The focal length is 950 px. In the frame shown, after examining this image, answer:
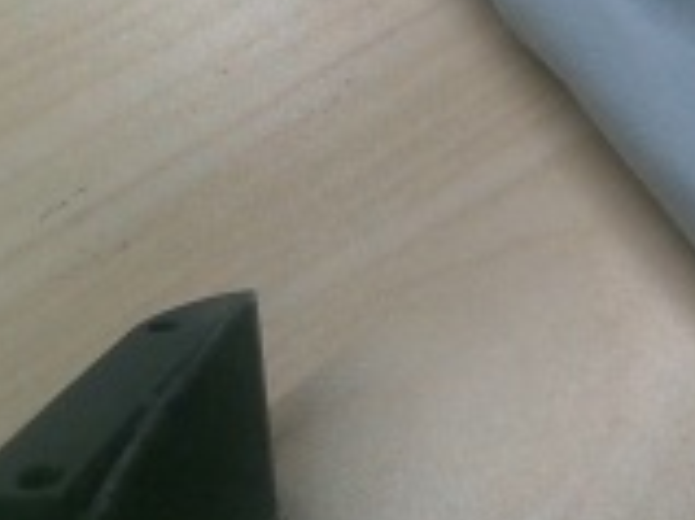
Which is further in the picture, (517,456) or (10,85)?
(10,85)

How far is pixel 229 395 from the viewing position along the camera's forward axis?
0.086 meters

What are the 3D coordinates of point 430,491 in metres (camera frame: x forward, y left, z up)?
(0.104, -0.009, -0.025)

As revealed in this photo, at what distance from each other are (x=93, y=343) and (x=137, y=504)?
51 millimetres

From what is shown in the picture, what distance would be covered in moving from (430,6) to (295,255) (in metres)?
0.045

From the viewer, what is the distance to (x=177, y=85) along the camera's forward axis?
139 millimetres

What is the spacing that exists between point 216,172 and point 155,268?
16mm

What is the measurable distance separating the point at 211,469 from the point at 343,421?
2.9 cm

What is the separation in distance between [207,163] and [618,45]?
0.057m

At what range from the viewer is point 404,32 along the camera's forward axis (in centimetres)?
13.9

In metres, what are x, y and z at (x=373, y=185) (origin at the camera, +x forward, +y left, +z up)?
(0.126, -0.004, 0.010)

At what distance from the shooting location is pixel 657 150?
11.6 centimetres

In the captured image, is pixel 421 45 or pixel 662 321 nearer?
pixel 662 321

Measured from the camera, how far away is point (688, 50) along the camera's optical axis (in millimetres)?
124

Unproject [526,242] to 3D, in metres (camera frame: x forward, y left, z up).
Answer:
(0.118, -0.023, 0.002)

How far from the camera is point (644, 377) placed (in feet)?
0.349

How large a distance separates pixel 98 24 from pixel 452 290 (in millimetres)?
69

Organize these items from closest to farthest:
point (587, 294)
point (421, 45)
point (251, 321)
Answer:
1. point (251, 321)
2. point (587, 294)
3. point (421, 45)

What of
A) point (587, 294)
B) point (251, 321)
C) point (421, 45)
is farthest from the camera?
point (421, 45)

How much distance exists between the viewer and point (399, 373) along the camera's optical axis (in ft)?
0.366

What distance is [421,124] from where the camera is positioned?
0.130 m

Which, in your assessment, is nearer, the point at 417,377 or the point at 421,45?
the point at 417,377

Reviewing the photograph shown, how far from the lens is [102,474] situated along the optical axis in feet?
0.228
